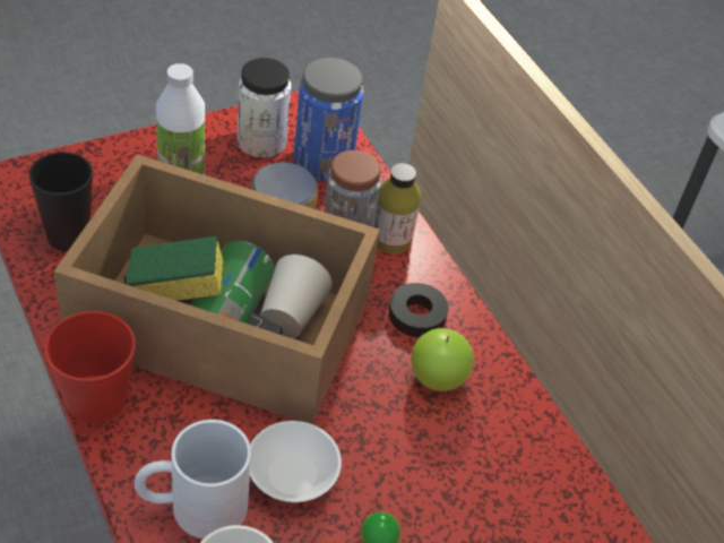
Operator: Find the difference in distance from the camera, the jar at pixel column 264, row 108 versus the cup at pixel column 89, row 356.
Robot: That's about 0.7 ft.
Operator: Quick one: depth of pixel column 24, row 320?
Robot: I'd estimate 7.4 ft.
Operator: Tell which is farther away: pixel column 617, row 299 or pixel column 227, row 441.
Robot: It would be pixel column 617, row 299.
Operator: What distance is pixel column 178, row 359 from the camera at?
Robot: Its depth is about 4.2 ft.
Operator: Could you estimate how far pixel column 118, row 318 is from the camera?
Robot: That's 4.0 ft.
Operator: Can you tell how far pixel column 401, row 147 is from the camera?
Robot: The camera is 8.9 ft from pixel column 401, row 147.
Operator: What is the distance between the camera and pixel column 85, row 180?
Robot: Estimated at 4.5 ft.
